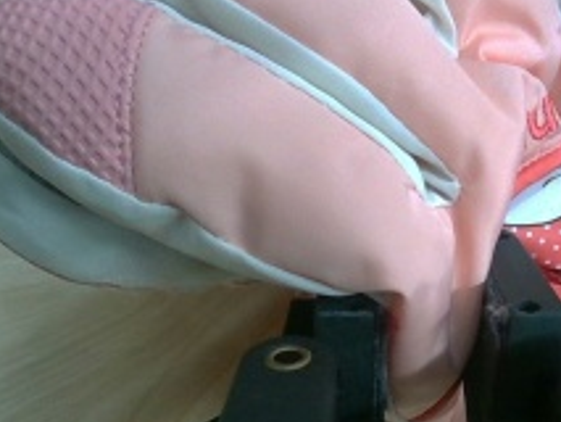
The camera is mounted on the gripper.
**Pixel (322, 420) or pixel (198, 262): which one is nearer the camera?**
pixel (322, 420)

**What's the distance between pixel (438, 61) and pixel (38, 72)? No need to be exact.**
2 inches

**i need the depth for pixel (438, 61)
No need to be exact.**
3 inches

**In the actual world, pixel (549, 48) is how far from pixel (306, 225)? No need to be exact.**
2 inches

